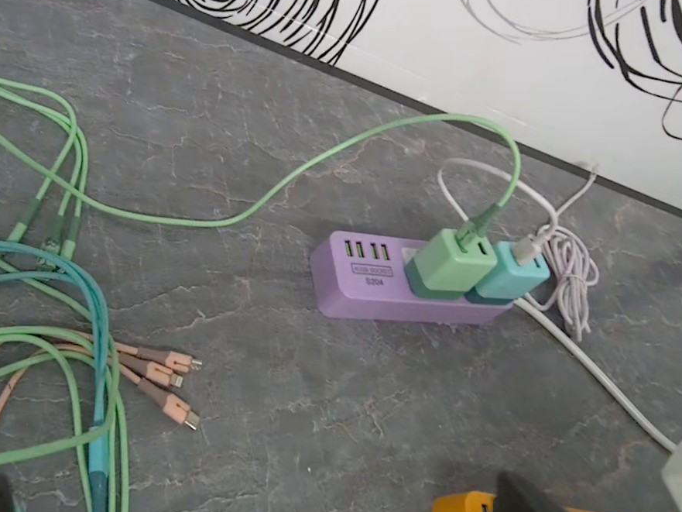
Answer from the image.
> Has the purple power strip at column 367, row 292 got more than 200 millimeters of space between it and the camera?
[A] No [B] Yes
B
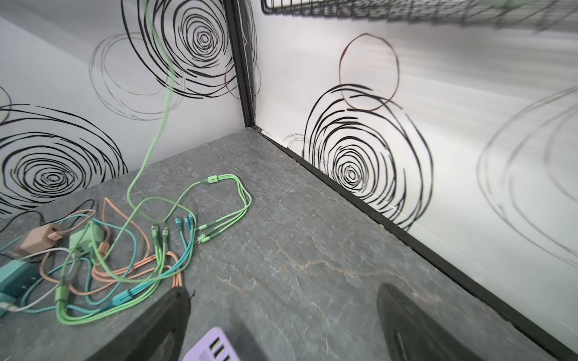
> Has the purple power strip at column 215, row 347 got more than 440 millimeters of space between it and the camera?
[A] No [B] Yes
A
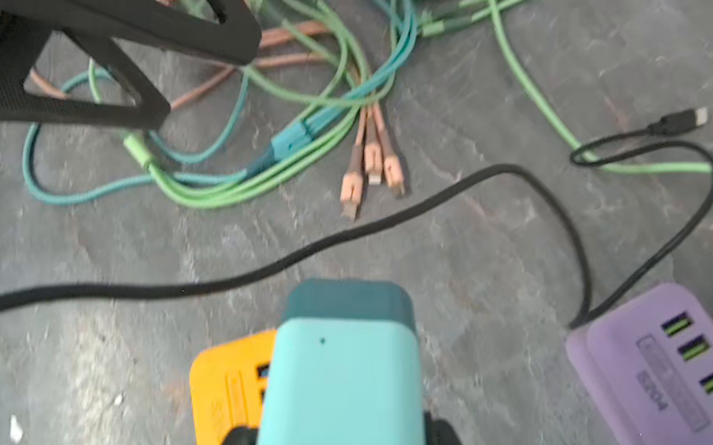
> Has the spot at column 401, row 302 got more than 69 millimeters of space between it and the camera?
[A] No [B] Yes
B
